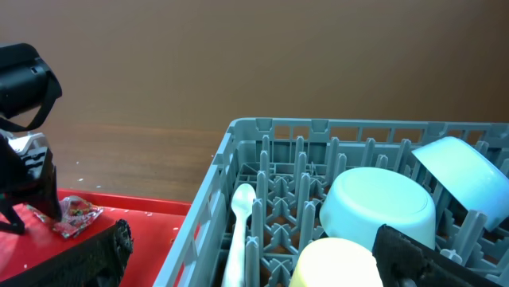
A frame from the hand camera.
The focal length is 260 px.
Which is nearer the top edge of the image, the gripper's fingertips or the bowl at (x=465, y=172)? the bowl at (x=465, y=172)
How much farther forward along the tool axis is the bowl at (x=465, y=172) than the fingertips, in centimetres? 16.5 cm
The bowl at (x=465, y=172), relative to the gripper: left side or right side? right
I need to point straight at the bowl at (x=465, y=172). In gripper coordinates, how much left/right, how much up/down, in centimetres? right: 22.7 cm and down: 7.1 cm
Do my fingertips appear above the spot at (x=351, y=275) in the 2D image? yes
